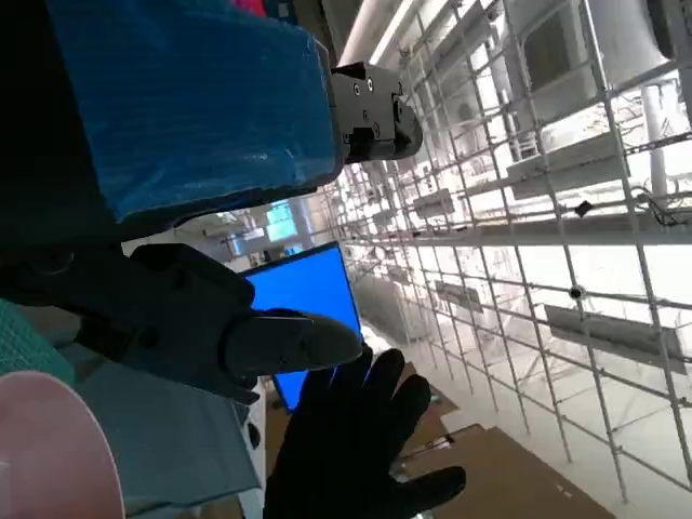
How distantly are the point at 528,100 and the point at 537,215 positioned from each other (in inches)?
34.67

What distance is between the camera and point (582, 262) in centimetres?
313.5

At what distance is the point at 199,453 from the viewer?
1.13 m

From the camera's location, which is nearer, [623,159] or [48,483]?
[48,483]

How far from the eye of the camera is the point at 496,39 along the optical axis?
317.8 cm

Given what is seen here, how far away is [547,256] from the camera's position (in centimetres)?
345.3

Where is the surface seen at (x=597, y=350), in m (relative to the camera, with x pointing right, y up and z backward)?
(1.919, -0.673, -3.193)

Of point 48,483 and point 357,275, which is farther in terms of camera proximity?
point 357,275

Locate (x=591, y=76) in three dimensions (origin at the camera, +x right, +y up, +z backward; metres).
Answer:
(1.506, 1.133, -2.557)

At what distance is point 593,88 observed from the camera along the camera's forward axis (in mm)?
2575

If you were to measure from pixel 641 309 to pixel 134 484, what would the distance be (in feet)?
9.99

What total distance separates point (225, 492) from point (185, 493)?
106 millimetres

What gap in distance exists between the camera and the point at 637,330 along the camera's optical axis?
2808 mm

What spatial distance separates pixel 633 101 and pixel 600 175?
47.9 cm

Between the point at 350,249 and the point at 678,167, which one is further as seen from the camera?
the point at 350,249

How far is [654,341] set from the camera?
2708mm

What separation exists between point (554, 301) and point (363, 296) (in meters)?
2.79

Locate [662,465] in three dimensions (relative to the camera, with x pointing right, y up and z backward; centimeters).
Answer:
(204.2, -130.7, -270.3)

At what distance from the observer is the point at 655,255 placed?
2.57 m

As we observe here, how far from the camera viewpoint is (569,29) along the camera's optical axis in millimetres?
2610

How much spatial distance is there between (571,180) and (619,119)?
0.51 metres

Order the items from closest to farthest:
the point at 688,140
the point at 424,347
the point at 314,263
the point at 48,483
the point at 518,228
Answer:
1. the point at 48,483
2. the point at 314,263
3. the point at 688,140
4. the point at 518,228
5. the point at 424,347

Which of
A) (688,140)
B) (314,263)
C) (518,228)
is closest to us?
(314,263)
